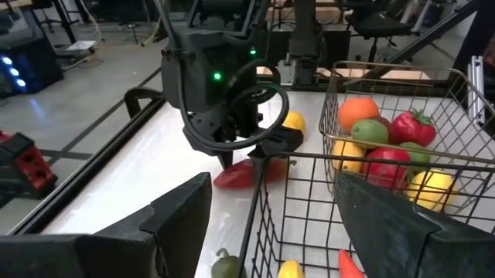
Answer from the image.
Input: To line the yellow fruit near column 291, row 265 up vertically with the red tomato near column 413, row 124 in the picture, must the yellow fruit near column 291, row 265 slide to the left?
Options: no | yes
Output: no
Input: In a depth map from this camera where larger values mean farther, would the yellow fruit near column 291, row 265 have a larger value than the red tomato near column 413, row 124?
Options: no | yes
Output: no
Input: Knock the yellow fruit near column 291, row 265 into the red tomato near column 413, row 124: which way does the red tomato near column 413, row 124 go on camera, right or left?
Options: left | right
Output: right
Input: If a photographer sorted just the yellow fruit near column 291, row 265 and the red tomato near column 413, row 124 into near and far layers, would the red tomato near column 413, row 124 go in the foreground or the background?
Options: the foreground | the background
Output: the background
